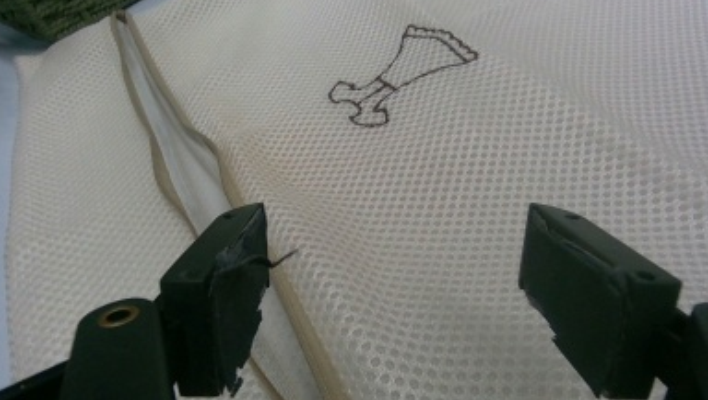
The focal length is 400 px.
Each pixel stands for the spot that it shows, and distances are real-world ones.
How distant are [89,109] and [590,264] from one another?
0.269 m

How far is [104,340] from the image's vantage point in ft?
0.197

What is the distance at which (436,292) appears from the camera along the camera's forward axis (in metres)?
0.142

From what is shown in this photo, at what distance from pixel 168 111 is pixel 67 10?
0.164 metres

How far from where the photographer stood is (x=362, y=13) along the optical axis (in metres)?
0.255

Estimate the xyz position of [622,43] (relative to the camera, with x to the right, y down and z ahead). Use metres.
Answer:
(0.141, -0.082, 0.208)

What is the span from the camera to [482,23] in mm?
231

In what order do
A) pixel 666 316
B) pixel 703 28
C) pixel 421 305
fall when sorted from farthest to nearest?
pixel 703 28 > pixel 421 305 > pixel 666 316

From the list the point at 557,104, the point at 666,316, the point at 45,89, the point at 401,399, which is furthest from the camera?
the point at 45,89

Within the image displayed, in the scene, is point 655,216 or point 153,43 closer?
point 655,216

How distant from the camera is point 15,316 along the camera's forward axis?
15.7cm

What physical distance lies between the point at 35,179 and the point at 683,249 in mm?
286

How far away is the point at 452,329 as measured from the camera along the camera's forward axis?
133 mm

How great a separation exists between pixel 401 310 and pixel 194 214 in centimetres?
10.0

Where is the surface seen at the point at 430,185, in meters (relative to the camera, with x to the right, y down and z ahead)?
(0.033, -0.006, 0.171)

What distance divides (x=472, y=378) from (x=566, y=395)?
0.105 ft

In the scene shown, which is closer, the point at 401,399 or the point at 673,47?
the point at 401,399

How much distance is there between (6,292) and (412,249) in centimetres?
16.6

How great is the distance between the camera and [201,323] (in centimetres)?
6.8

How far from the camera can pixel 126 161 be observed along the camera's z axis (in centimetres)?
20.6

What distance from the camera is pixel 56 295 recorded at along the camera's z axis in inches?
6.31

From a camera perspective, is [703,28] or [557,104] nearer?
[557,104]

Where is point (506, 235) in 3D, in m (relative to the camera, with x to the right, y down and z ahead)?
(0.058, 0.013, 0.151)
